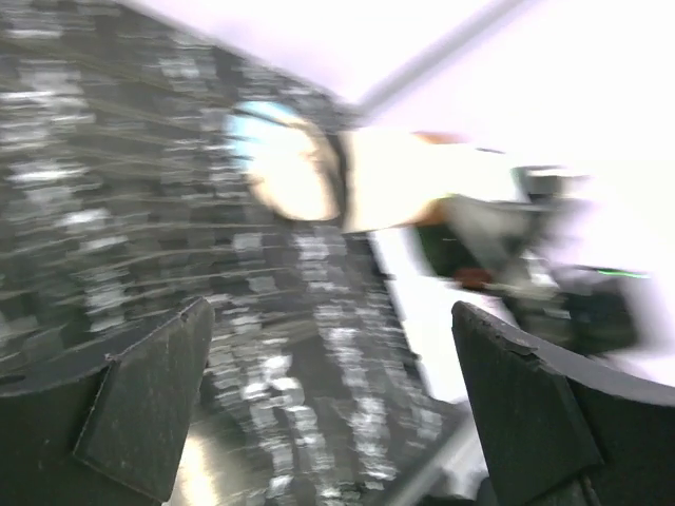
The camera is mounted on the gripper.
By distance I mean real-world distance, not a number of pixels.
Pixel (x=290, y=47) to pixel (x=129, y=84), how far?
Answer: about 0.333 meters
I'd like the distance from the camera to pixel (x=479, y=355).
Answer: about 0.122 meters
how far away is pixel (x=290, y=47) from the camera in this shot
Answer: about 0.727 meters
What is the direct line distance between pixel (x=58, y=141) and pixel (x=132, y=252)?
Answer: about 0.128 meters
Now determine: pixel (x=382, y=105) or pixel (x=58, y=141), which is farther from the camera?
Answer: pixel (x=382, y=105)
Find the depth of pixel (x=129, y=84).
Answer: about 0.490 meters
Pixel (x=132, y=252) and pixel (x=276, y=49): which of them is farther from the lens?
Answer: pixel (x=276, y=49)
